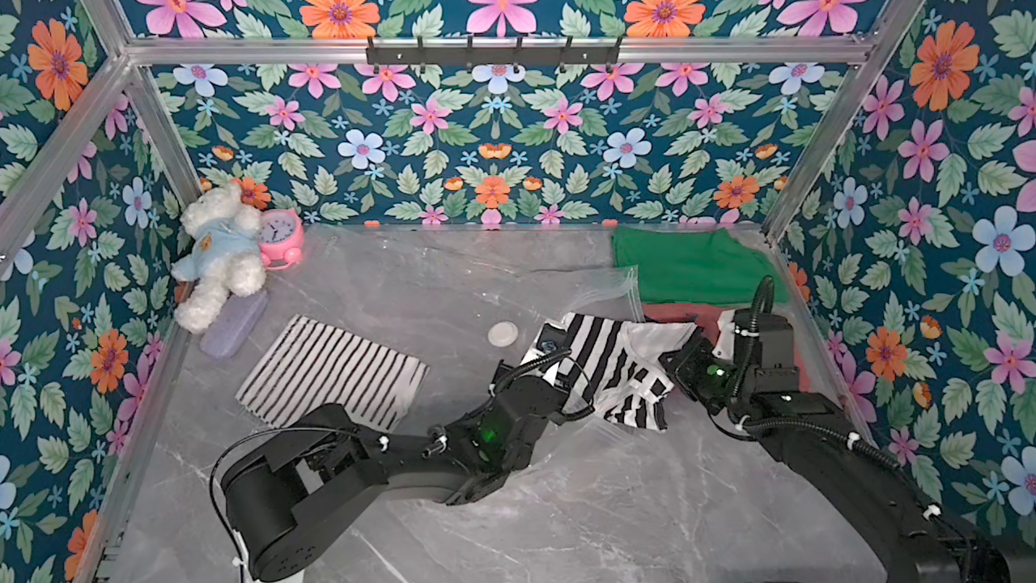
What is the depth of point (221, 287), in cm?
104.8
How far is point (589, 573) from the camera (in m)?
0.815
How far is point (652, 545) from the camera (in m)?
0.839
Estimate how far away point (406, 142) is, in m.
1.111
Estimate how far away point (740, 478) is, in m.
0.898
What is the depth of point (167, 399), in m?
0.999
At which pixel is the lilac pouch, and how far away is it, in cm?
(241, 314), 104.7 cm
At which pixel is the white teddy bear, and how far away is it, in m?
(223, 257), 1.076 m
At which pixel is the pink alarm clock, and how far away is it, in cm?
(279, 232), 118.9 cm
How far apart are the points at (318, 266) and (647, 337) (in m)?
0.632
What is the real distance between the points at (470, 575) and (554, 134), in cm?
75.0
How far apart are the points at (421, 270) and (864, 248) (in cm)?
77.8
